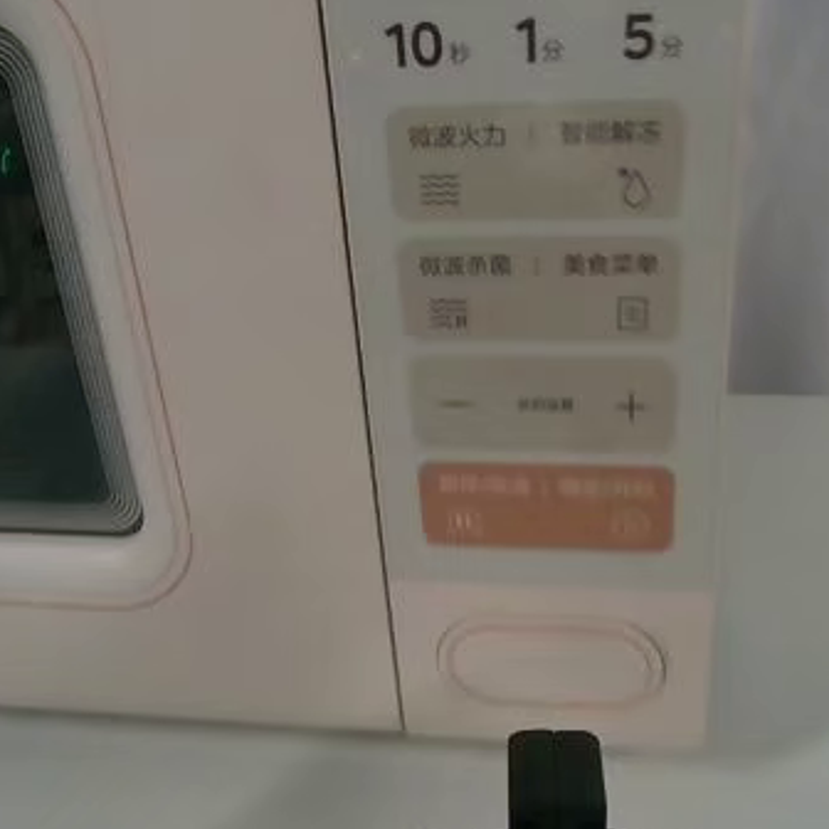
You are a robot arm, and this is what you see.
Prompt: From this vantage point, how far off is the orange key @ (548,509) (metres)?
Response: ~0.227 m

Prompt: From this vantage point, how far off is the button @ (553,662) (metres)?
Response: ~0.247 m

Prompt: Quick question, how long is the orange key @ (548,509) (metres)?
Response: ~0.058 m

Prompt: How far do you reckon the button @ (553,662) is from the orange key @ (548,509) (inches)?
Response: ~1.8 in

